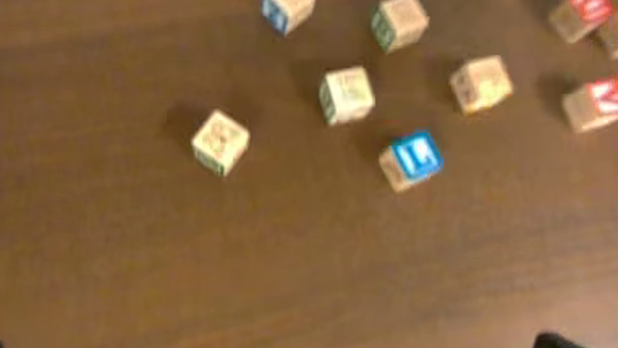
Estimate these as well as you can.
Question: Report the depth value at the surface at (203, 339). Roughly is fine. Don't use digits.
Answer: Thirty-six centimetres.

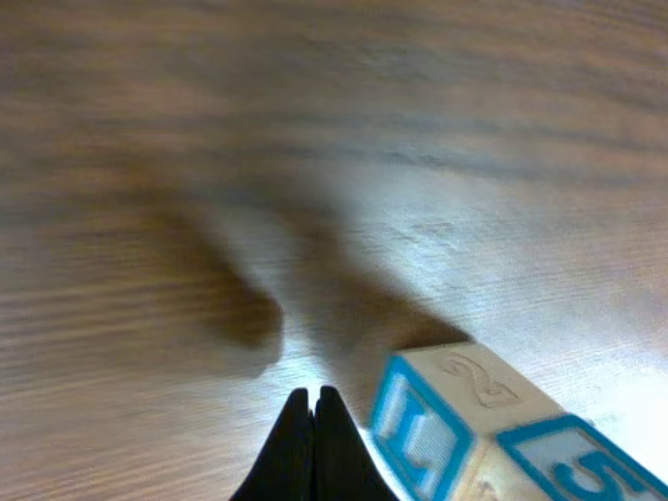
Question: Report the depth value at the surface at (234, 333). Roughly is fine. Don't use digits.
Answer: Nine centimetres.

